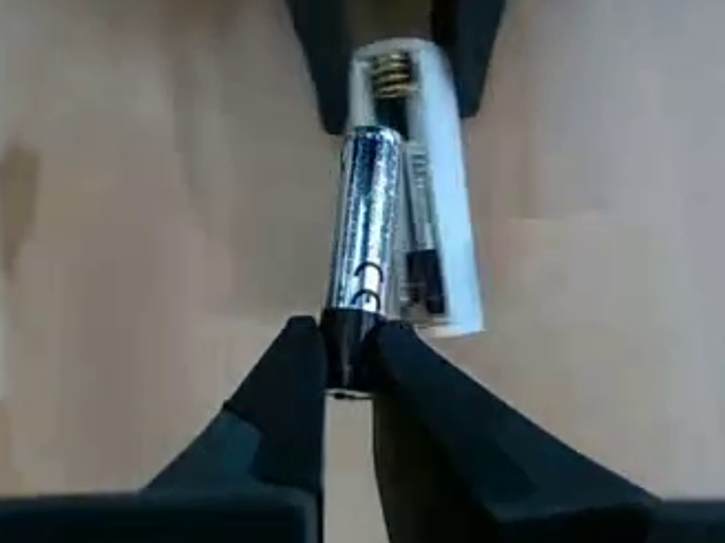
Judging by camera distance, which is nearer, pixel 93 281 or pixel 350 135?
pixel 350 135

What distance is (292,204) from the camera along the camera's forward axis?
0.473 ft

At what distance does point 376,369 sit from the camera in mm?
96

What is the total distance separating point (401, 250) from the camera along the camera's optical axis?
0.387 feet

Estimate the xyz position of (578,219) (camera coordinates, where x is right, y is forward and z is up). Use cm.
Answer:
(4.0, 14.0, 1.0)

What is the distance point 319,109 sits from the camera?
0.471ft

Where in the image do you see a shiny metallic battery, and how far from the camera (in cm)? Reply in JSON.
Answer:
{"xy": [365, 230], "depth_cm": 10.8}

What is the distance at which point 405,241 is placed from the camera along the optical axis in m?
0.118

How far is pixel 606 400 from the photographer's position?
0.456ft

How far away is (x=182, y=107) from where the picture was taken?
0.146 meters

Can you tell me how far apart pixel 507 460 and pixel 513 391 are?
0.246ft

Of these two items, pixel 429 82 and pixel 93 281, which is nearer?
pixel 429 82

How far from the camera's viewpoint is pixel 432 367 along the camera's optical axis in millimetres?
89

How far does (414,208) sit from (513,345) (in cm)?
3.8

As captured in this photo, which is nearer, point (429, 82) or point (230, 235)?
point (429, 82)

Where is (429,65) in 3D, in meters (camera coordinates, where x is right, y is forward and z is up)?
(0.011, 0.122, 0.035)

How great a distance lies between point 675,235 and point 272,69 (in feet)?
0.276

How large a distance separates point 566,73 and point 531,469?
0.096 metres
